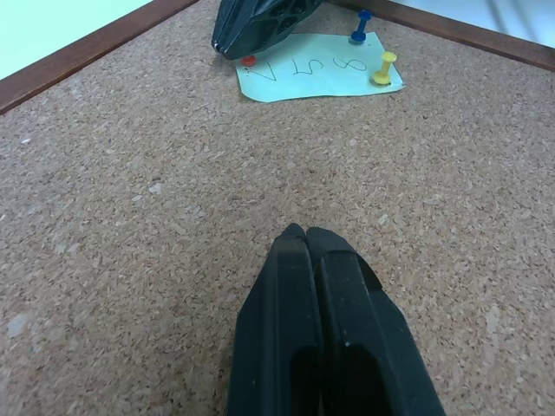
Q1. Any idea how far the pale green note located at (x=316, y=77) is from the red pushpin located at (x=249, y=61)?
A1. 3.3cm.

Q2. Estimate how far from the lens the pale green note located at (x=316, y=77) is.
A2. 15.5cm.

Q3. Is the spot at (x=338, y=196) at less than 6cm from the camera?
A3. No.

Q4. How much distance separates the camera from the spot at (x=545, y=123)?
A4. 14.2cm.

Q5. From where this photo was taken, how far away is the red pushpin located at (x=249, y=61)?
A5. 16.0cm.

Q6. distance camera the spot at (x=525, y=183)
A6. 12.3cm.

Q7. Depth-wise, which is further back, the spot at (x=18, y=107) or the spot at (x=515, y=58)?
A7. The spot at (x=515, y=58).

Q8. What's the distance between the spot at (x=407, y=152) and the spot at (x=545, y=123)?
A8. 6.7cm.

